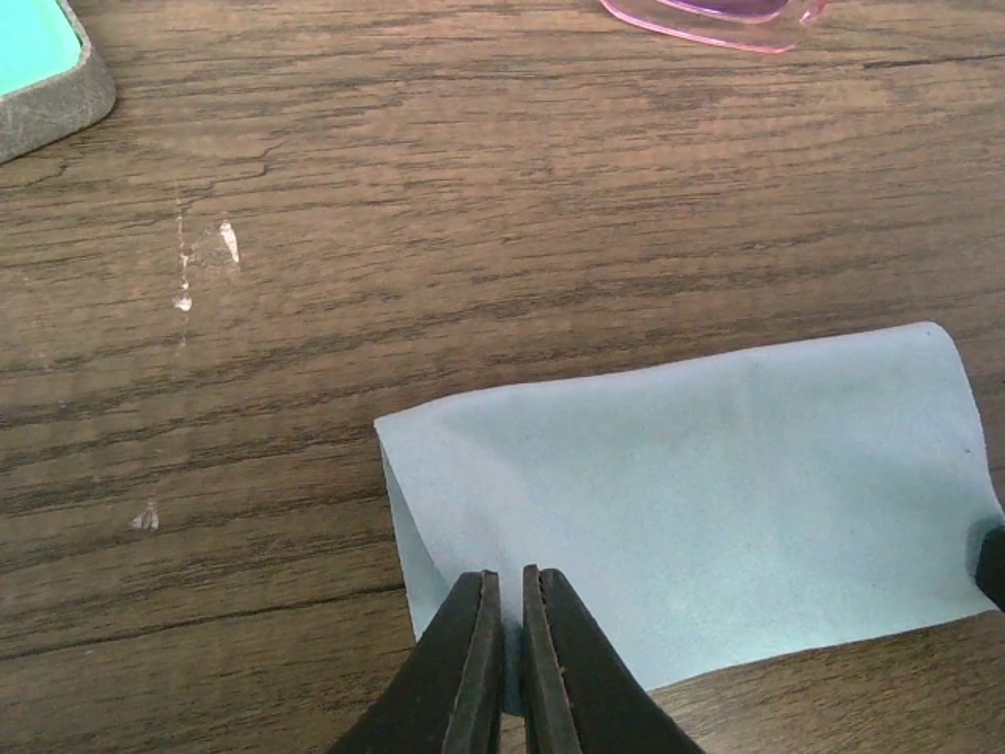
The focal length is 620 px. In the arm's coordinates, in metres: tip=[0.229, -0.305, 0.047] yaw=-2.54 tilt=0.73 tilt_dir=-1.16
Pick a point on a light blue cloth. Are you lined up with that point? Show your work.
Light blue cloth: pixel (759, 503)
Going straight down, the gripper lands at: (484, 593)
Offset right in the image ≈ 0.061 m
Offset up in the image ≈ 0.019 m
Image right, in the arm's axes = (cos(yaw), sin(yaw)) = (cos(-2.54), sin(-2.54)) = (-0.824, -0.566)
Image up, in the arm's axes = (-sin(yaw), cos(yaw)) = (0.566, -0.824)
Move = offset right × image right + offset up × image up = 0.061 × (-0.824, -0.566) + 0.019 × (0.566, -0.824) = (-0.040, -0.050) m
Goal = tip + move = (0.229, -0.305) + (-0.040, -0.050) = (0.189, -0.355) m
Length of the move = √((-0.040)² + (-0.050)²) = 0.064 m
Lined up (within 0.02 m)? 0.064 ≥ 0.02, so no
